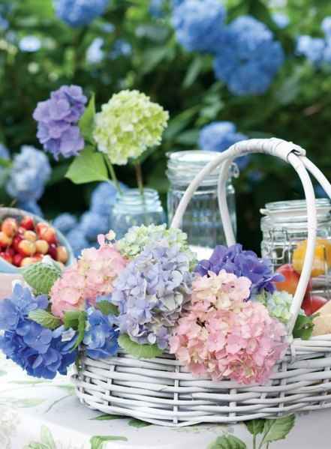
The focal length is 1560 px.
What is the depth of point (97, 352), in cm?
223.7
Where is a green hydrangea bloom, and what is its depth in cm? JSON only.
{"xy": [151, 237], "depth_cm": 227.1}
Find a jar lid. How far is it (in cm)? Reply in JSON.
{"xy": [194, 166], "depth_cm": 294.1}
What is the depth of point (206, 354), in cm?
215.5
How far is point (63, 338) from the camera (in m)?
2.270
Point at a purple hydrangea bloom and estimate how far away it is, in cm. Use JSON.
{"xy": [152, 294], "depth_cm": 217.6}
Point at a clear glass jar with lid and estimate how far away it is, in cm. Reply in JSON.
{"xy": [202, 199], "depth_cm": 305.3}
